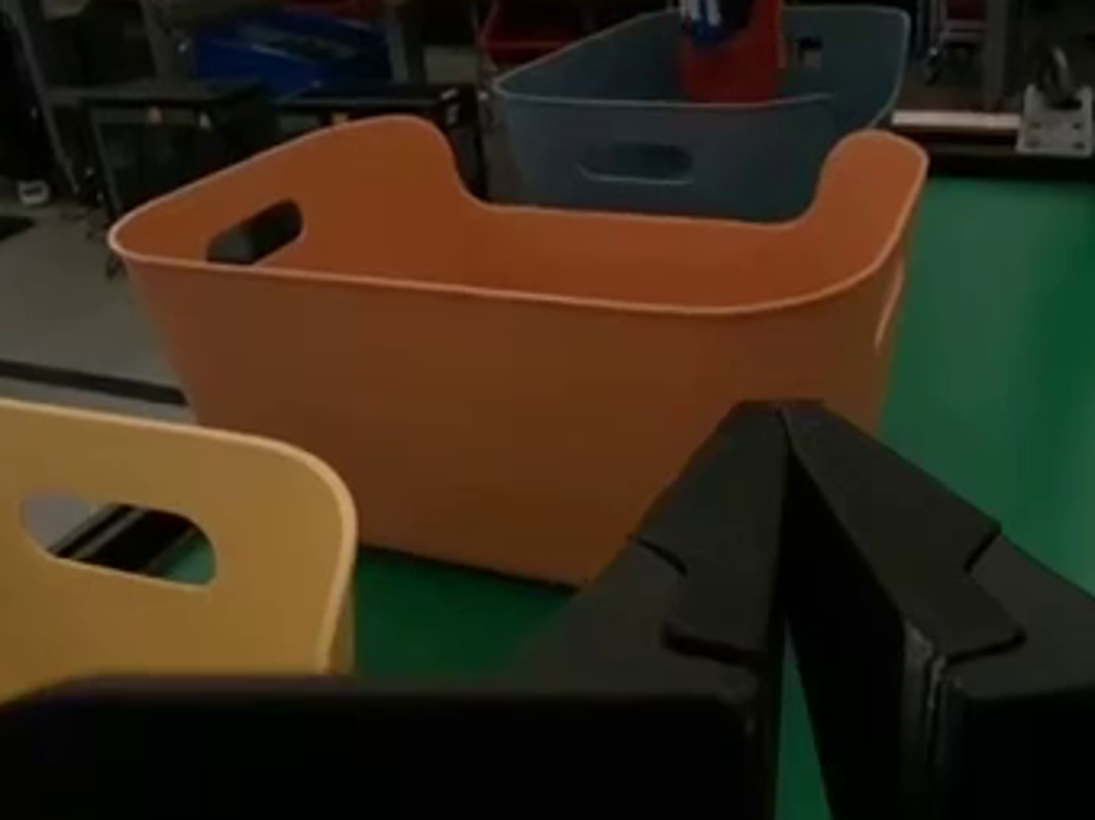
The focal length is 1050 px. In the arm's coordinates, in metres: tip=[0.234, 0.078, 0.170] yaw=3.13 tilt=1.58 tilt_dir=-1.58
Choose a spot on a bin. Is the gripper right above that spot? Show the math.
Bin: at (495, 353)
Where the gripper would land: below the image
Offset right in the image ≈ -0.068 m
Offset up in the image ≈ 0.196 m
Image right, in the arm's axes = (cos(yaw), sin(yaw)) = (cos(3.13), sin(3.13)) = (-1.000, 0.012)
Image up, in the arm's axes = (-sin(yaw), cos(yaw)) = (-0.012, -1.000)
Move = offset right × image right + offset up × image up = -0.068 × (-1.000, 0.012) + 0.196 × (-0.012, -1.000) = (0.066, -0.197) m
Target = tip + move = (0.234, 0.078) + (0.066, -0.197) = (0.300, -0.119) m
Distance to move = √(0.066² + (-0.197)²) = 0.208 m
Lined up (within 0.02 m)? 0.208 ≥ 0.02, so no
